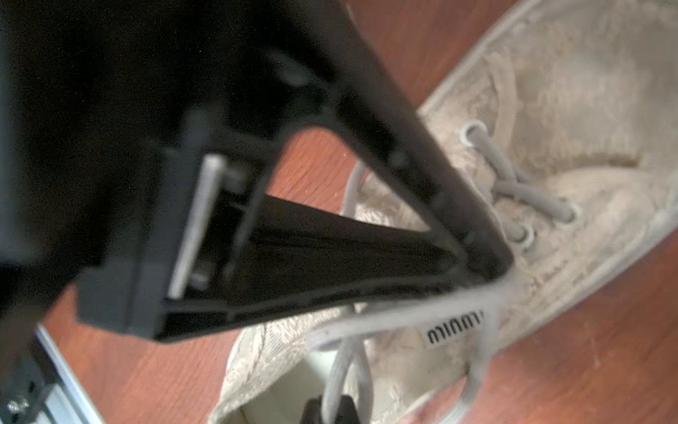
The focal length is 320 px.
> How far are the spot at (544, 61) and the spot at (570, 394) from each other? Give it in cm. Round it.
13
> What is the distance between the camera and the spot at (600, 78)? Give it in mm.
112
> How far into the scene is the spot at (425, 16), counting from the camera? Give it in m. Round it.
0.17
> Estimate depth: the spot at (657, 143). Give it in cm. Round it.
10
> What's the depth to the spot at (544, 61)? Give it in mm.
117
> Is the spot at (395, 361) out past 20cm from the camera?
Nope.
